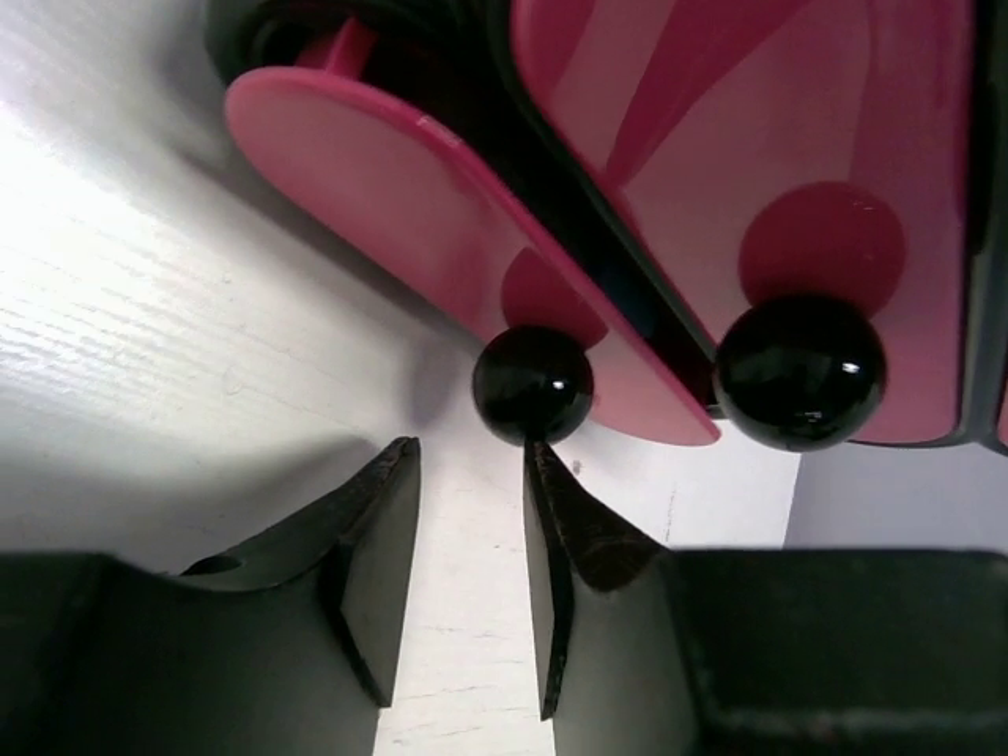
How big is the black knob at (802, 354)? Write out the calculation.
Real size ≈ 2.9 cm
Edges: (791, 449), (809, 296)
Apparent size = √((809 − 791)² + (449 − 296)²) = 154 px
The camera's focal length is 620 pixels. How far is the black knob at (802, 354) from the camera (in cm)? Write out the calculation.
Depth = focal length × real size ÷ apparent size = 620 × 2.9 ÷ 154 = 11.7 cm
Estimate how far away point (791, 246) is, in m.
0.104
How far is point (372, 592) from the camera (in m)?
0.104
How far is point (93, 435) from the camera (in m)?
0.112
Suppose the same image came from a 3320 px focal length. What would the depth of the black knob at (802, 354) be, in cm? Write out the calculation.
Depth = focal length × real size ÷ apparent size = 3320 × 2.9 ÷ 154 = 62.5 cm
